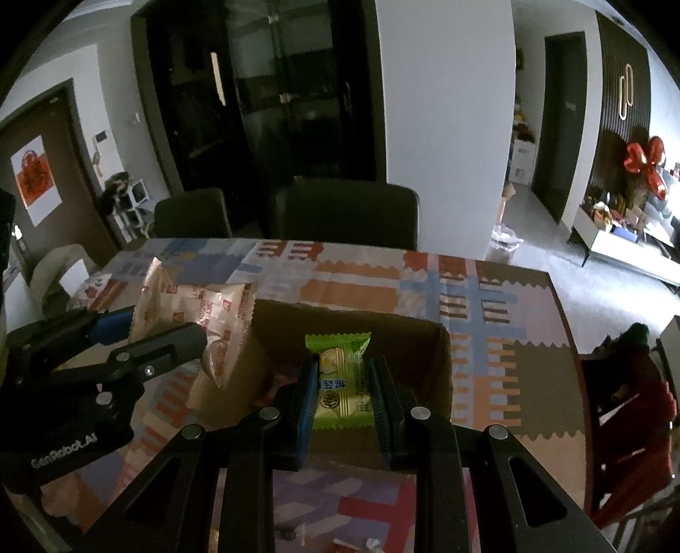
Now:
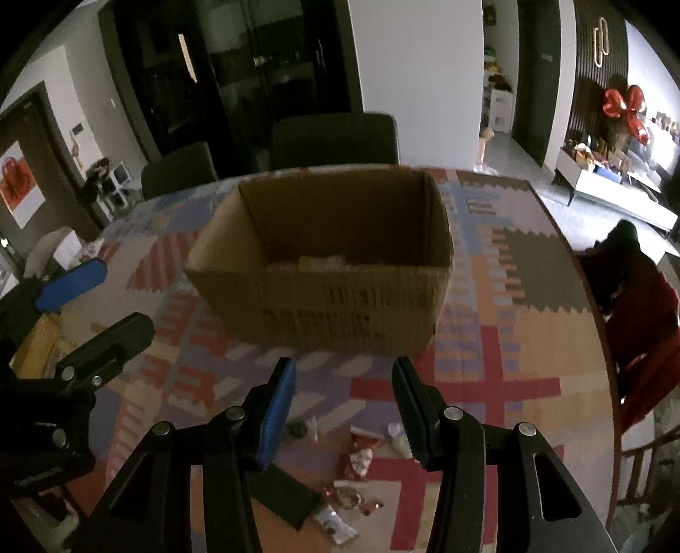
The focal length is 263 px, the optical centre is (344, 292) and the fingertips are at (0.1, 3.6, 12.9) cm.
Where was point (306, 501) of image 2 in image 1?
out of view
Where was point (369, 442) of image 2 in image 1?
[348, 550]
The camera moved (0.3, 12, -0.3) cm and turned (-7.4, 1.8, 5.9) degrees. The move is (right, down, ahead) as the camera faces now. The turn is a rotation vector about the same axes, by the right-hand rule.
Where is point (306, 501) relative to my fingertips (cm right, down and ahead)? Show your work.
In image 1: out of view, so can't triangulate
Estimated depth ≈ 19.9 cm
Right of the camera ≈ -3.8 cm
Down from the camera ≈ 20.9 cm
From the fingertips = (right, down, depth) − fingertips = (-3.8, 20.9, 19.9) − (0.1, 3.6, 12.9) = (-3.9, 17.3, 7.0) cm
Would the fingertips close on that exact spot? no
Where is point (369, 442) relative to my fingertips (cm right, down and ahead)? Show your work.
In image 1: (348, 550)
Lens distortion: too large to triangulate
Estimated depth ≈ 22.8 cm
Right of the camera ≈ 2.5 cm
Down from the camera ≈ 14.7 cm
From the fingertips = (right, down, depth) − fingertips = (2.5, 14.7, 22.8) − (0.1, 3.6, 12.9) = (2.4, 11.1, 9.9) cm
Would the fingertips close on that exact spot? no
